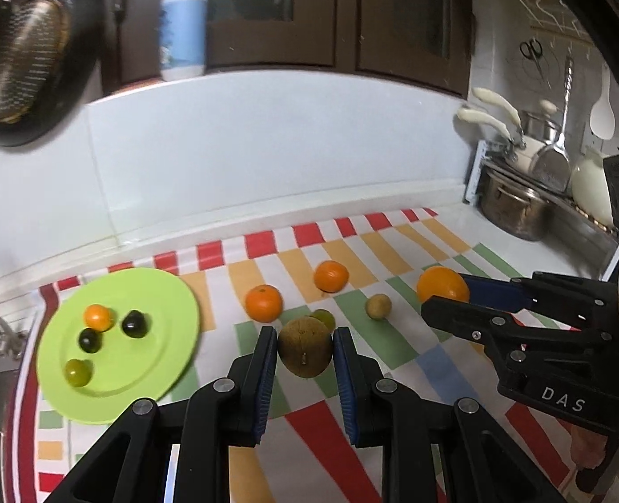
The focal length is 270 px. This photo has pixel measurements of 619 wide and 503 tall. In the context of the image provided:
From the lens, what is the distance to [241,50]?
12.31 inches

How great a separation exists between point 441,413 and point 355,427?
2.7 cm

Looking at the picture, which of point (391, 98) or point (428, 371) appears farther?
point (391, 98)

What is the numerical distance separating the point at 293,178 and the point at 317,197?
0.174 feet

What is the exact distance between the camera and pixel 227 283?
331 mm

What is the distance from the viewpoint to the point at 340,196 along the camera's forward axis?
1.451 feet

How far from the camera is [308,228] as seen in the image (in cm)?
42.2

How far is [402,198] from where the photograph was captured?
49.4 cm

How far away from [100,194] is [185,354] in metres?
0.236

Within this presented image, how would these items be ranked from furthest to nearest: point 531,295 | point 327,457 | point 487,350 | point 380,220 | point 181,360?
1. point 380,220
2. point 181,360
3. point 327,457
4. point 531,295
5. point 487,350

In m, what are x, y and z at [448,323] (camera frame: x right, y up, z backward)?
(0.077, -0.039, -0.133)

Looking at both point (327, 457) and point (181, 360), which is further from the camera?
point (181, 360)

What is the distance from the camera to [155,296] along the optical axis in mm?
286

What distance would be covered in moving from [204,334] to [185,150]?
224 mm

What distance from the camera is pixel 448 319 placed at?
0.437 feet

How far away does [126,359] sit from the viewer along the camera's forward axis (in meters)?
0.218

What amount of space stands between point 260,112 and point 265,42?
0.442 feet

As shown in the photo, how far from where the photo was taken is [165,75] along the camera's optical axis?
0.834 ft

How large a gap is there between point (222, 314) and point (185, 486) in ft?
0.857

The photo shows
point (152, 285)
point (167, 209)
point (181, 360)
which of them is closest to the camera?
point (181, 360)

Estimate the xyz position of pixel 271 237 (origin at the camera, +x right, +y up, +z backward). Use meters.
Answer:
(-0.056, 0.021, -0.398)

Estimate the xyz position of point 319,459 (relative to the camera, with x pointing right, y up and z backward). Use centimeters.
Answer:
(0.9, -15.7, -16.4)

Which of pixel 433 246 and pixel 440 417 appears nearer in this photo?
pixel 440 417
